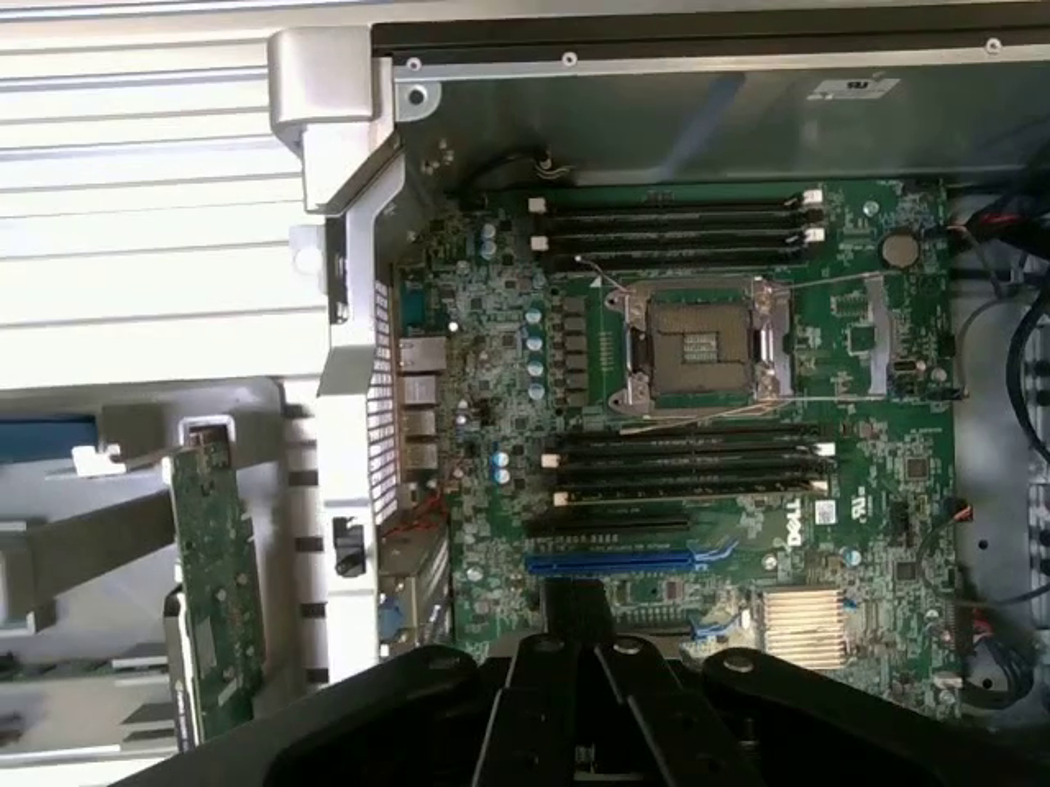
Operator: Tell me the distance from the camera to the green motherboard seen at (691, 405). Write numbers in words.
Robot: thirty-five centimetres
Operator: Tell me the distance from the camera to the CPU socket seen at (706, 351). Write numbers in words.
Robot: thirty-five centimetres
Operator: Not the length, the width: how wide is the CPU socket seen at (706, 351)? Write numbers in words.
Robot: eight centimetres
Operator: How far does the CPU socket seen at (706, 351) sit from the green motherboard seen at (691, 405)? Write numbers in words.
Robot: three centimetres
